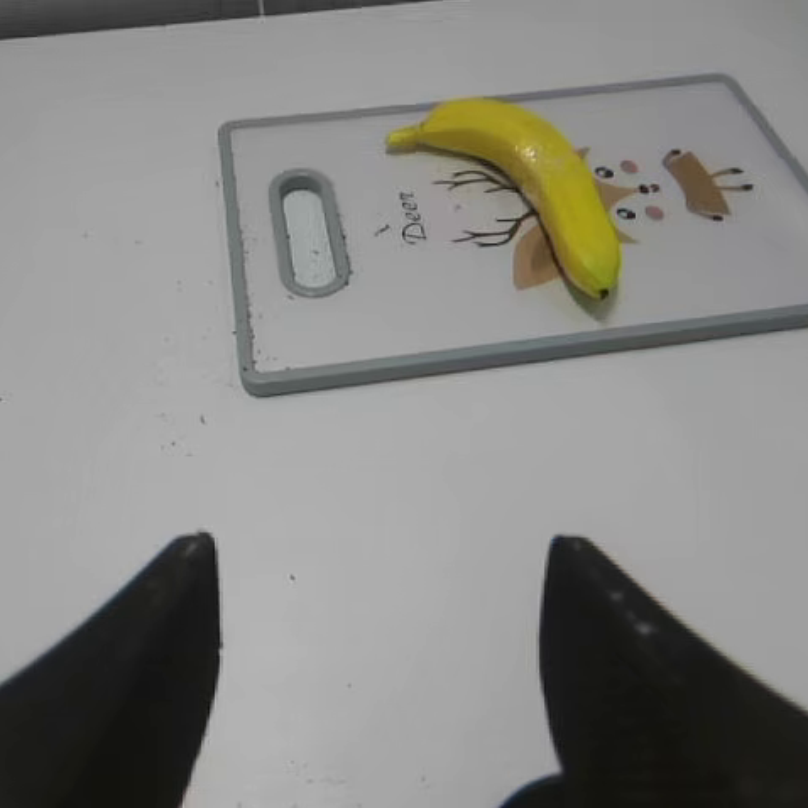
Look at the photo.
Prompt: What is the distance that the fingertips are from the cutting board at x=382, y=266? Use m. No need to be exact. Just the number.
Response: 0.37

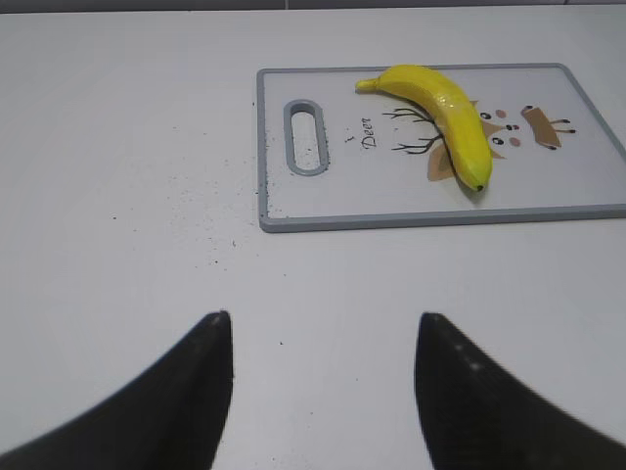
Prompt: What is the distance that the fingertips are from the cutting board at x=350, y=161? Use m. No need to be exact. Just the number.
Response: 0.35

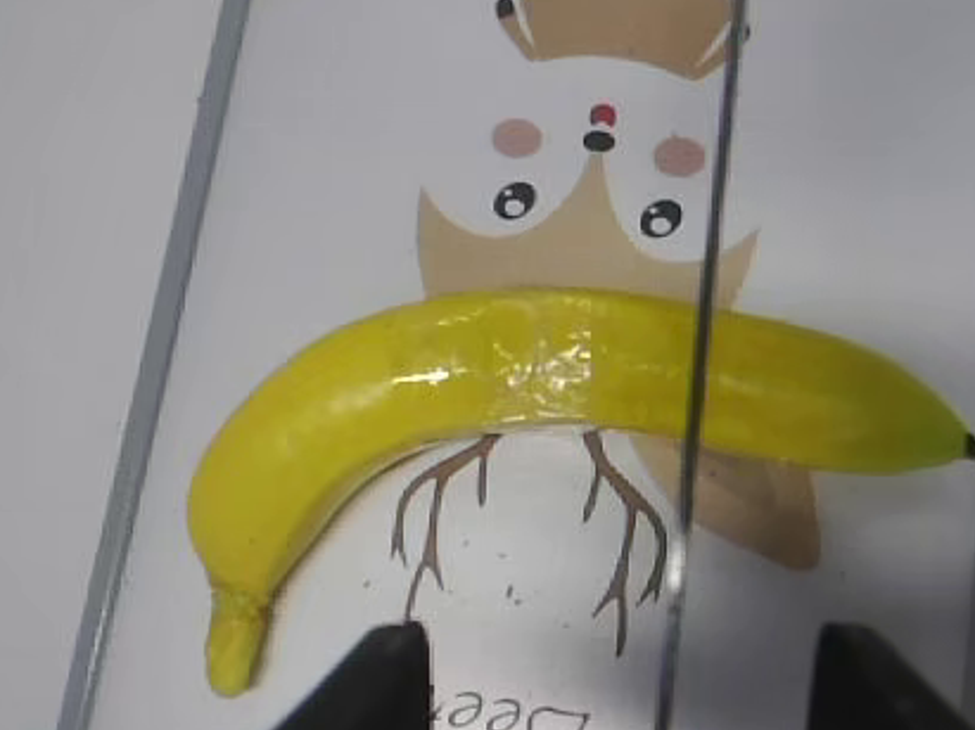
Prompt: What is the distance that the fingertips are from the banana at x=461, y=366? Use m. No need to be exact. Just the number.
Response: 0.14

